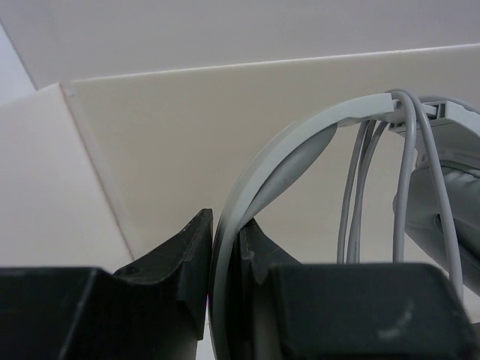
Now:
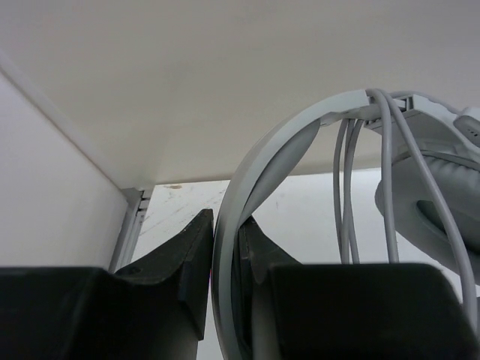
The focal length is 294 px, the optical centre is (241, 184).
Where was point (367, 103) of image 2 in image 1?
moved
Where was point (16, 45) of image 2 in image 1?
[123, 169]
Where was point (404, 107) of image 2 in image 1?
moved
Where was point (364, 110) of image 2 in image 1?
moved
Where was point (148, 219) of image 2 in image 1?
hidden
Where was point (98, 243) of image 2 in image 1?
hidden
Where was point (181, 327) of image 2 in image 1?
on the gripper
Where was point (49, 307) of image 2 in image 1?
on the gripper
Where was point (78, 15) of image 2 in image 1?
[178, 164]
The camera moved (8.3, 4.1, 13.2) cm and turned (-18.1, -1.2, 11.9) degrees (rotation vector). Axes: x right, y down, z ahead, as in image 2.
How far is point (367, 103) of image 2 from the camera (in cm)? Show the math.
Same point in image 1: it moved, so can't triangulate
Depth by eye ≈ 13.8 cm
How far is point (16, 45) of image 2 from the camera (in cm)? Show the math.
Same point in image 1: (123, 169)
Lens distortion: small
With the camera's turn undone = (123, 169) rotated by (18.1, 1.2, -11.9) degrees = (113, 99)
Shift in x = 113 - 16 = 97 px
Pixels from centre = 113 - 241 = -128 px
Depth = (focal length · move right - pixels from centre · move ahead) / shift = (294 · 8.3 - (-128) · 13.2) / 97 = (2440.2 - (-1689.6)) / 97 = 4129.8 / 97 = 42.6 cm
